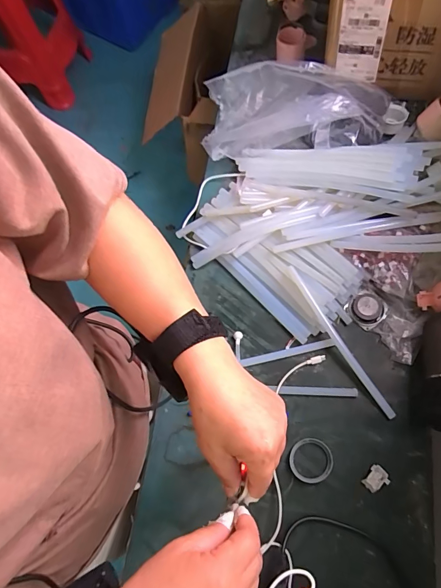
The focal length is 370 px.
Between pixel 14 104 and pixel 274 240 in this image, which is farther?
pixel 274 240

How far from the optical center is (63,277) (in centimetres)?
32.2

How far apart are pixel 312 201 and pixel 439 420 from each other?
0.383 m

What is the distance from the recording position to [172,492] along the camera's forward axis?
1.622 ft

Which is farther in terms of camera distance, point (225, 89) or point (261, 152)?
point (225, 89)

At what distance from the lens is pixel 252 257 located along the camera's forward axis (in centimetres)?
61.8

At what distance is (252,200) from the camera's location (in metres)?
0.636

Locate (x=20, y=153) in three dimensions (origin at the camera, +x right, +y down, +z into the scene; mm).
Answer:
(-114, -80, 249)

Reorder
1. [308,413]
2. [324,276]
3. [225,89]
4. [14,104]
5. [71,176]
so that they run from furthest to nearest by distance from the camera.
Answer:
1. [225,89]
2. [324,276]
3. [308,413]
4. [71,176]
5. [14,104]

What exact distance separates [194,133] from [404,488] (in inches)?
41.67

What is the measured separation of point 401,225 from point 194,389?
0.455 meters

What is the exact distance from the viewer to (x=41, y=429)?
216 mm

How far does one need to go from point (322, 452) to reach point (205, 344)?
0.308 m

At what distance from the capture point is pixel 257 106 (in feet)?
2.554

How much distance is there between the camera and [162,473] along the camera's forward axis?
0.508m

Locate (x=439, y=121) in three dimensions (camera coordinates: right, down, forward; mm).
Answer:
(376, -287, 632)

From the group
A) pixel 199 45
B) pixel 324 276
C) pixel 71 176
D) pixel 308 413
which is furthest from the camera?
pixel 199 45

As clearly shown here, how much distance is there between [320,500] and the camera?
46.3 cm

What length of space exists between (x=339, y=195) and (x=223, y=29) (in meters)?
0.986

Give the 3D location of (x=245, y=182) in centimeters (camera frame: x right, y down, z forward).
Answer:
(5.1, -18.8, 67.9)

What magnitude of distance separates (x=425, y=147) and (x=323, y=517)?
0.582 metres

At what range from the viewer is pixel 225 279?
0.633m

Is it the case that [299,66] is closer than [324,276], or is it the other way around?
[324,276]
